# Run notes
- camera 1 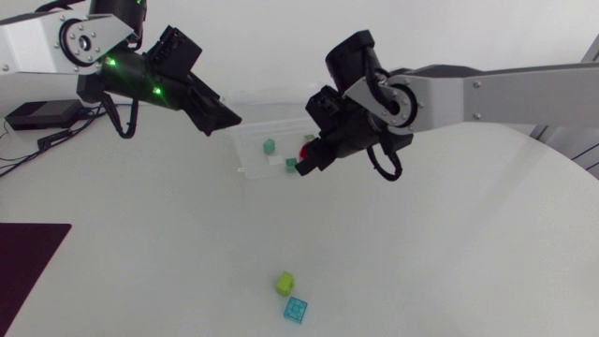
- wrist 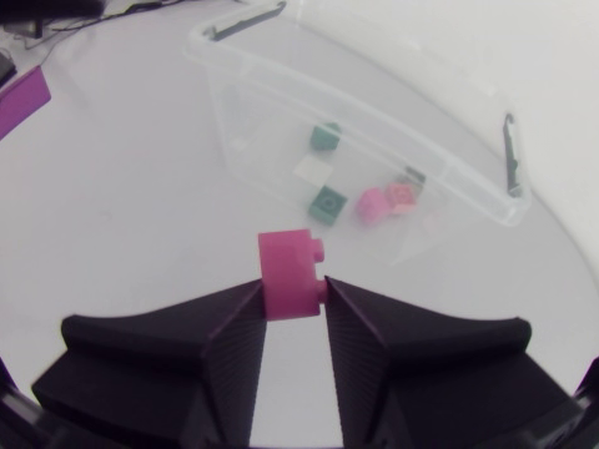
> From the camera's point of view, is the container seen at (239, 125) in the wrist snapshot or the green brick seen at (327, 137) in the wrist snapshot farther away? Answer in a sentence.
The container is farther.
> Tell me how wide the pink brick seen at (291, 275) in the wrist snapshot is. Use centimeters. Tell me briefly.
Close to 1.8 centimetres.
